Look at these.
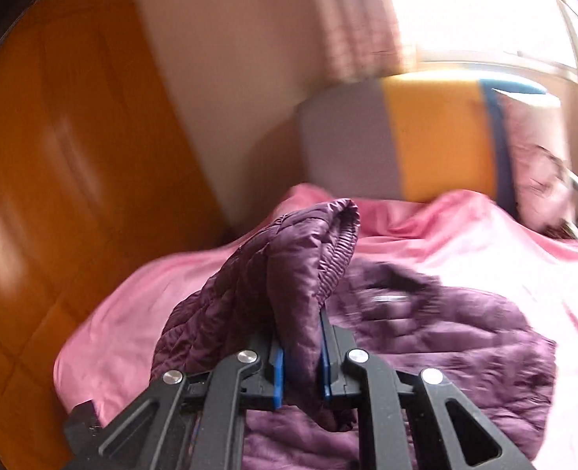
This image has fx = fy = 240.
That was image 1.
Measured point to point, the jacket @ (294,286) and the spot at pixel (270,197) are 1.4 metres apart.
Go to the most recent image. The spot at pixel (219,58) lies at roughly 1.1 metres from the camera.
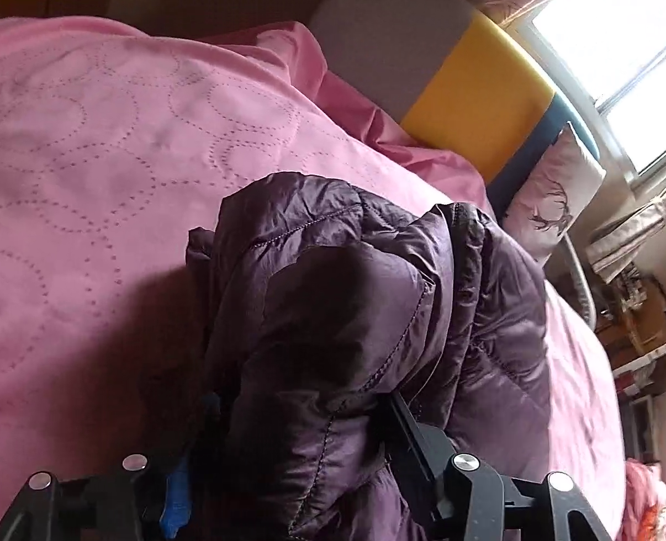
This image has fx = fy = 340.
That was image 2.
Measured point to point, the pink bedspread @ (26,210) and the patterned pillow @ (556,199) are 1.3 metres apart.
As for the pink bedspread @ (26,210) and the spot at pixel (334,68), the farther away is the spot at pixel (334,68).
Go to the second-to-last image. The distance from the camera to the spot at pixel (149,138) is 1.2 metres.
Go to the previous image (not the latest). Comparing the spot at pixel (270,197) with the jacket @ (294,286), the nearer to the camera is the jacket @ (294,286).
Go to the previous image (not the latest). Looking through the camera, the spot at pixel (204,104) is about 1.3 metres away.
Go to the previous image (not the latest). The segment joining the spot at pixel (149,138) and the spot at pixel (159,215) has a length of 0.5 metres.
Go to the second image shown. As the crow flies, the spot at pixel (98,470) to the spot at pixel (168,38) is 0.5 metres.
